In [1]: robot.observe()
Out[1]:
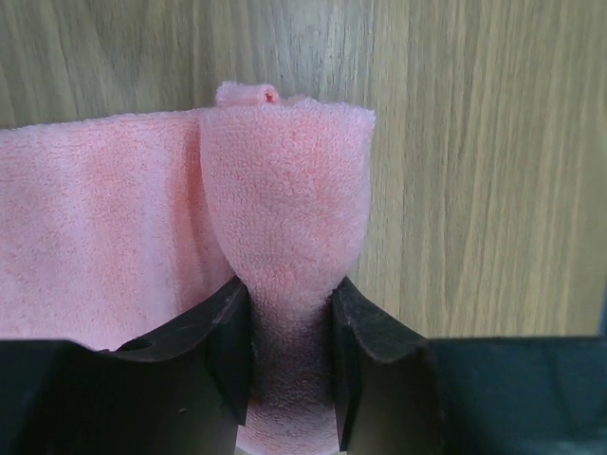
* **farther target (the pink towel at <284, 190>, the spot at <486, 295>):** the spot at <486, 295>
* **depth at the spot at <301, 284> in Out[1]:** 0.118 meters
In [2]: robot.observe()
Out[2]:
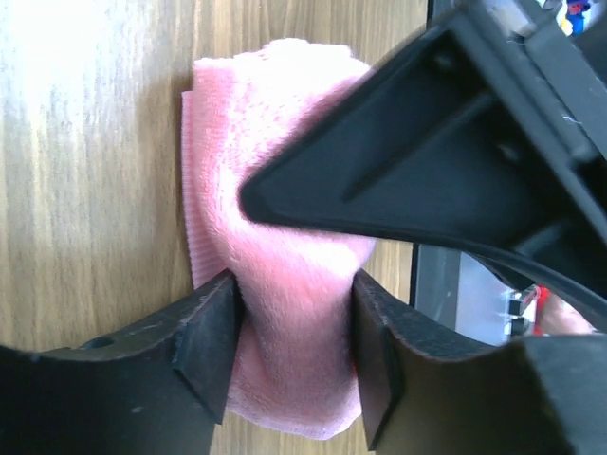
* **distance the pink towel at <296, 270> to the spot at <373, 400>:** 0.045 meters
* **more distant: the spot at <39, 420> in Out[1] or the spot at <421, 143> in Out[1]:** the spot at <421, 143> in Out[1]
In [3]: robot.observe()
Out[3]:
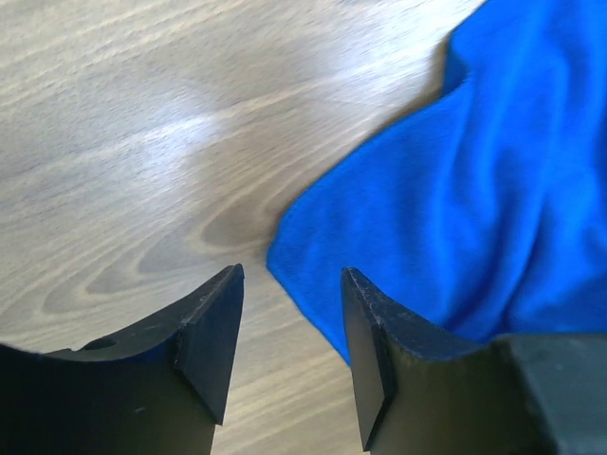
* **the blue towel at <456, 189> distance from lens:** 0.196 meters
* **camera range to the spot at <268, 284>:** 0.198 meters
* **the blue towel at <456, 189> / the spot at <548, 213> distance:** 0.056 meters
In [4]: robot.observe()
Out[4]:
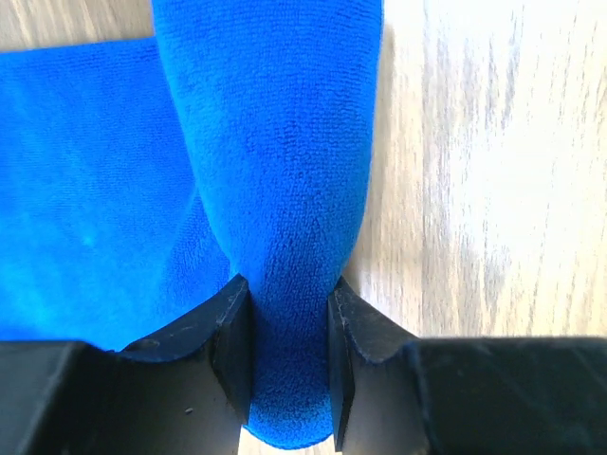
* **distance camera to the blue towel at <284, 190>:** 0.115 meters
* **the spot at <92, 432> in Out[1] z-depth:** 0.044 meters
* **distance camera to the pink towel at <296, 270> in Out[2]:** 0.120 meters
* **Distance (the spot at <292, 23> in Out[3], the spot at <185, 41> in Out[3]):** 0.047 meters
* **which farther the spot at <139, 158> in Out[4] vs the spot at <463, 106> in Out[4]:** the spot at <139, 158> in Out[4]
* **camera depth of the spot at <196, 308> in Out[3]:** 0.099 meters
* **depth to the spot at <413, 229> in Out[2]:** 0.110 meters
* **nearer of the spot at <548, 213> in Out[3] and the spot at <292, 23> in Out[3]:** the spot at <292, 23> in Out[3]
